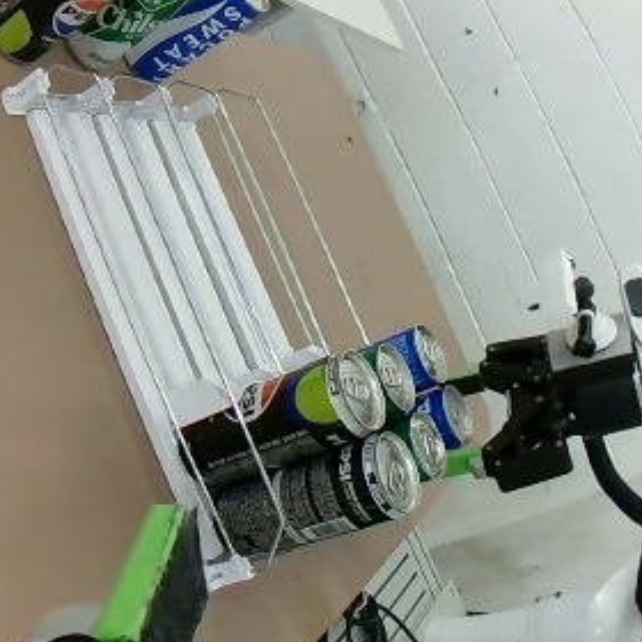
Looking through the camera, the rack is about 67.2 cm away.
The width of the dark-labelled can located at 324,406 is 5.3 cm.
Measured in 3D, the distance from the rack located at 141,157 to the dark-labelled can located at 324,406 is 28.8 cm.
